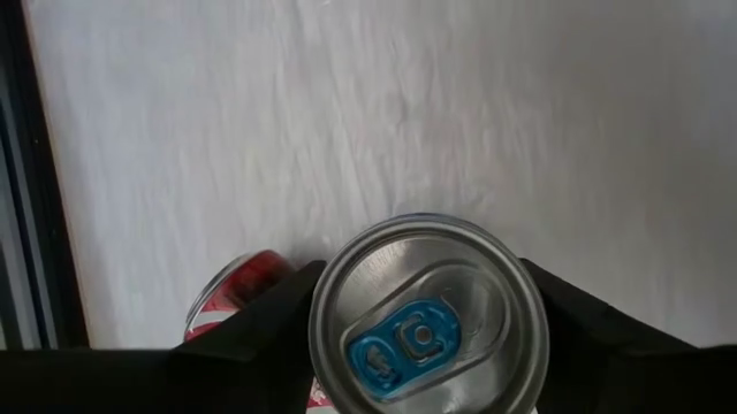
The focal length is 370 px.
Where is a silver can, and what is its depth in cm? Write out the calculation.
Position in the image: (428, 323)
Edge pixels: (311, 313), (544, 313)
Apparent size = 544 − 311 = 233 px
Real size ≈ 4.9 cm
Depth = focal length × real size ÷ apparent size = 370 × 4.9 ÷ 233 = 7.8 cm
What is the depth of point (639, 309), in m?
0.194
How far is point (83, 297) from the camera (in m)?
0.252
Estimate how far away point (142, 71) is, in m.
0.242
